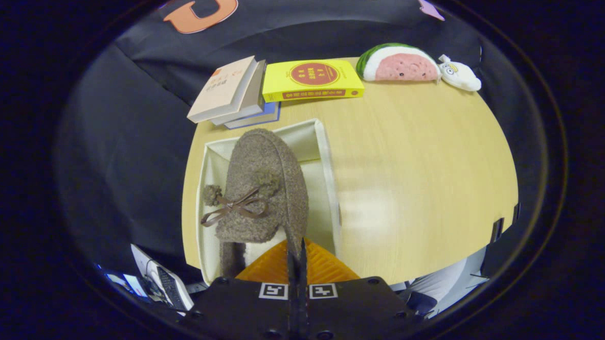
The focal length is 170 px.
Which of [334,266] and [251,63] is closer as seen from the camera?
[334,266]

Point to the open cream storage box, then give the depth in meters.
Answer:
(330,180), 0.181 meters

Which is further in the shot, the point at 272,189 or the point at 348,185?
the point at 348,185

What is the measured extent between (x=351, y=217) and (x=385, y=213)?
0.234 ft

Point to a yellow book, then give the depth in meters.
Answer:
[312,79], 0.371 meters

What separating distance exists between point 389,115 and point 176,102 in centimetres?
99.9

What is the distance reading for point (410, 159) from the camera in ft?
1.028

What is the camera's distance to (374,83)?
15.83 inches

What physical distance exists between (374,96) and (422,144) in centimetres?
20.1

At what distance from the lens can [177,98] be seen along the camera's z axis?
2.052 ft

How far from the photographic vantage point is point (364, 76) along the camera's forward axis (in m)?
0.385

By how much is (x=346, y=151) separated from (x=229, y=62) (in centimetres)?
68.4

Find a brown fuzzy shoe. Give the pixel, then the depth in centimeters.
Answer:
(264, 186), 13.0 centimeters

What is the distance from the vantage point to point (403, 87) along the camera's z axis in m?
0.379

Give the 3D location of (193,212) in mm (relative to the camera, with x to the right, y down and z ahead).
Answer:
(-316, 141, 385)

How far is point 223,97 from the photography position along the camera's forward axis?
34.6 centimetres

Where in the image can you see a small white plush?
(460, 74)

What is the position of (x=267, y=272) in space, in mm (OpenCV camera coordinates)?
(-22, 74, 83)

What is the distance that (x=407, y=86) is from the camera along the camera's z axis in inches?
14.87

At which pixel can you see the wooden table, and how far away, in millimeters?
[420, 175], 295 millimeters

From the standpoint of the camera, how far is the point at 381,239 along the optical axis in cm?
27.3

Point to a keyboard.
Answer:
(167,285)

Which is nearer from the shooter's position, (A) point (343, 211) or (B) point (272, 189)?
(B) point (272, 189)
